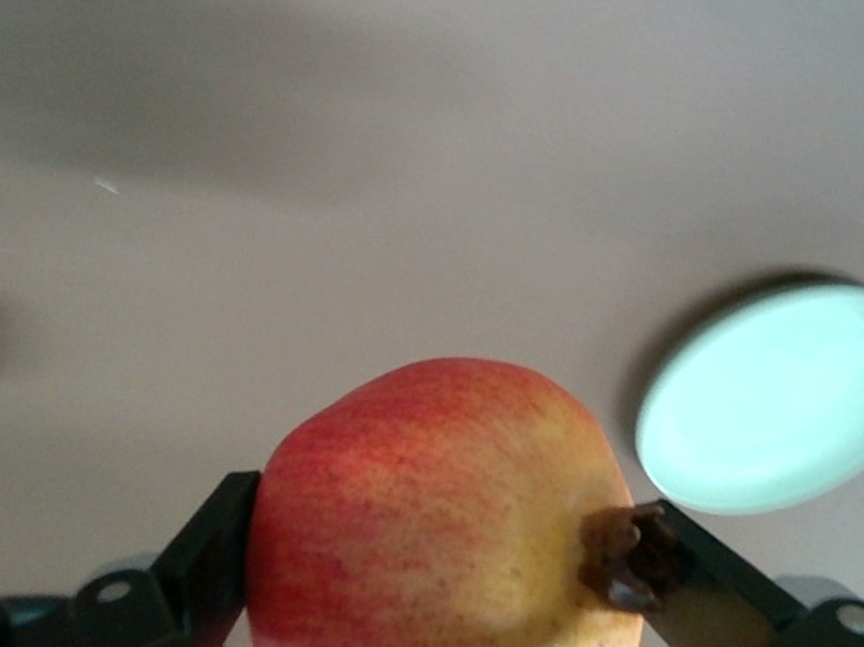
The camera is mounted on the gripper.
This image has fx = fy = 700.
**Question:** The gripper must shift which way to line up with the mint green plate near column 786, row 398, left or right?
**Answer:** From the hand's current position, the mint green plate is to the right.

**Question:** The mint green plate — how far ahead of the fingertips along the approach axis? No need to be exact.
**Answer:** Along the gripper's pointing direction, the mint green plate lies ahead of the fingertips by 35 centimetres.

**Question:** Check whether the red-orange pomegranate sits less than 10 centimetres away from the jaw tips. True or false?
**Answer:** true

